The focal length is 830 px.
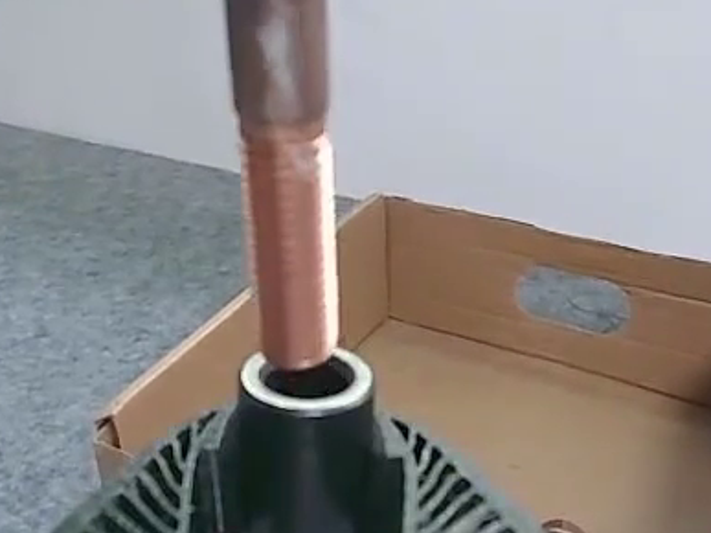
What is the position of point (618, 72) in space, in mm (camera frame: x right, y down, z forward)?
(139, -103, 434)

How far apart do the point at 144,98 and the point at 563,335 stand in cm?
37.6

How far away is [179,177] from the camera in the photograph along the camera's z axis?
60.5 cm

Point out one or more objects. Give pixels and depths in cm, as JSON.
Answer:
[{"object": "sleeve", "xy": [302, 522], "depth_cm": 11.4}]

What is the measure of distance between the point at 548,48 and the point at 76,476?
0.316 metres

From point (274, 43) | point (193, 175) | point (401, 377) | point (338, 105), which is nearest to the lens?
point (274, 43)

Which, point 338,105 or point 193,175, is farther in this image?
point 193,175

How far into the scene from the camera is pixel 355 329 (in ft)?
1.303

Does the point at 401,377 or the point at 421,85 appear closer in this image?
the point at 401,377

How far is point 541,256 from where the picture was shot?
368 millimetres

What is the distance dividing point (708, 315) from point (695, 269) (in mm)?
21

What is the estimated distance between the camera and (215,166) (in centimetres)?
60.8

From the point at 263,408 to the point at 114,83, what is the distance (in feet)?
1.840

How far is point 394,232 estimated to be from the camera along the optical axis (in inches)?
15.75

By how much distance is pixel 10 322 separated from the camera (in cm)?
42.8

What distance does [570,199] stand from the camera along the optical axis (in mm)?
478

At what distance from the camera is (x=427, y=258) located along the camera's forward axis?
0.398m

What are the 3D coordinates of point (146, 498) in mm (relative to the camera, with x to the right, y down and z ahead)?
(-26, 29, 104)
